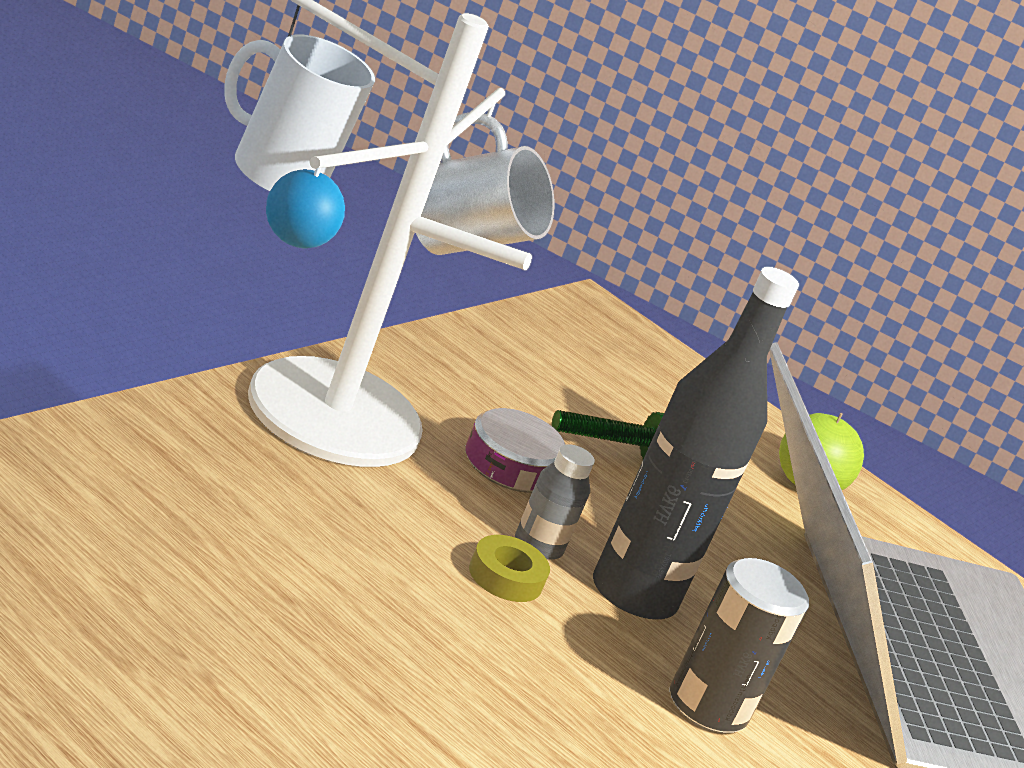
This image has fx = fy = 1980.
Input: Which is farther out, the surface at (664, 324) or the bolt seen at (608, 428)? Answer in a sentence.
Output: The surface at (664, 324) is the farther one.
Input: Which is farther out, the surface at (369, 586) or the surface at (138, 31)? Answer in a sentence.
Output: The surface at (138, 31) is the farther one.
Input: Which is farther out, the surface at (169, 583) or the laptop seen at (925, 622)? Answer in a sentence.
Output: The laptop seen at (925, 622) is the farther one.
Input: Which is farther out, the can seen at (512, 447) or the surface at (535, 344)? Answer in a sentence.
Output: The surface at (535, 344) is the farther one.
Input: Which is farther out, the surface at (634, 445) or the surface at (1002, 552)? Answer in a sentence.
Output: The surface at (1002, 552) is the farther one.
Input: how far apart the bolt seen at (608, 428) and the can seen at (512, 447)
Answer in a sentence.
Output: I get 0.13 metres.
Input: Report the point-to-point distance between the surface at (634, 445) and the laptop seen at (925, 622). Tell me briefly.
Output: Somewhere around 0.31 metres.
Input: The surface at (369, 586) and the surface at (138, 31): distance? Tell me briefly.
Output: Close to 3.53 metres.
